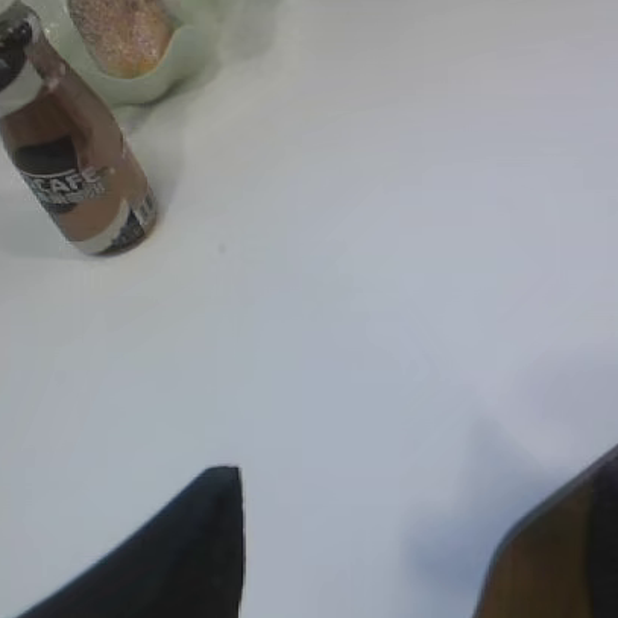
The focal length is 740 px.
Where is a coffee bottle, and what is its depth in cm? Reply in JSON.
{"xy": [63, 140], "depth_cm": 38.3}
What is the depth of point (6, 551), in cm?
35.4
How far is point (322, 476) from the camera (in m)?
0.359
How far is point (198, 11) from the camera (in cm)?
58.0
